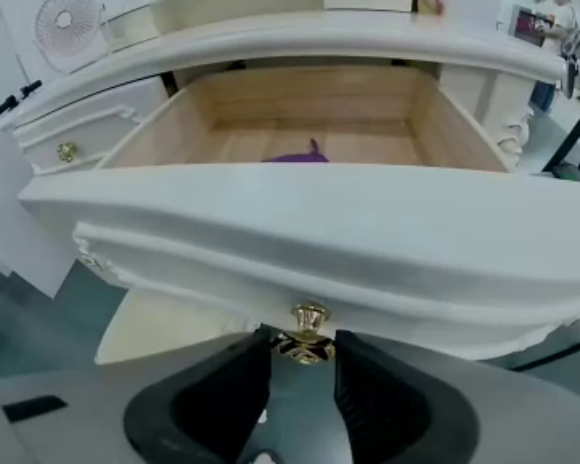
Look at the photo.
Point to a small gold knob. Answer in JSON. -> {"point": [307, 321]}
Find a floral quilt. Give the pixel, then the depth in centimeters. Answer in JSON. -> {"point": null, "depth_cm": null}
